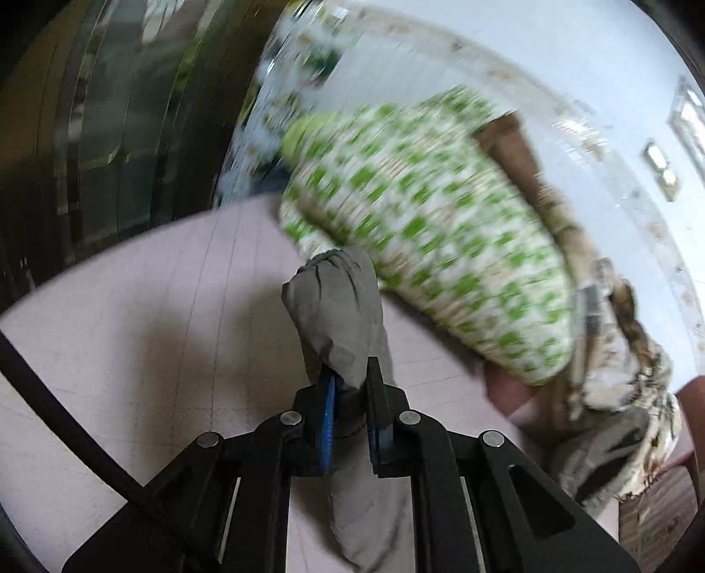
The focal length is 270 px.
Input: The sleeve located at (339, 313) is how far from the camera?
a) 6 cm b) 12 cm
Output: b
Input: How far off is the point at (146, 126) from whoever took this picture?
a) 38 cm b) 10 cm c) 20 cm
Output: a
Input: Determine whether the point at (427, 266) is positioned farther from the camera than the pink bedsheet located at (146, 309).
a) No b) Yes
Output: b
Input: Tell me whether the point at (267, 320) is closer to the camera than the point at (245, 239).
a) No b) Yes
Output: b
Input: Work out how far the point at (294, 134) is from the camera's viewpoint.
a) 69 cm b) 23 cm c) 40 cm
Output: c
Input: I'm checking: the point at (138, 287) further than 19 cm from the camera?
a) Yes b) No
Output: a
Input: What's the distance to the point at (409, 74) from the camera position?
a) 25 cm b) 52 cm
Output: b
